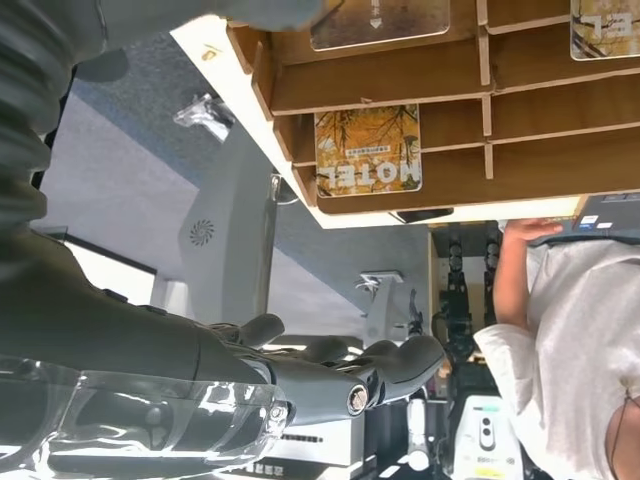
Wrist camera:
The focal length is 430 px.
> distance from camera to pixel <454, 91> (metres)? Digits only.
0.191
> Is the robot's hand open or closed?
The hand looks open, with its fingers stretched out.
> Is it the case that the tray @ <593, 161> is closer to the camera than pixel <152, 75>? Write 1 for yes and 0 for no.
1
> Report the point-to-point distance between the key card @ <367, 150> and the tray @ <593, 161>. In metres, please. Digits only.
0.113
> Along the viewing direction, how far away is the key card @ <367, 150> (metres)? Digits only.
0.220
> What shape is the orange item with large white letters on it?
Rectangle with rounded corners
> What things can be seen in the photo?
Robot hand, wooden rack, hotel cards, person in a light shirt
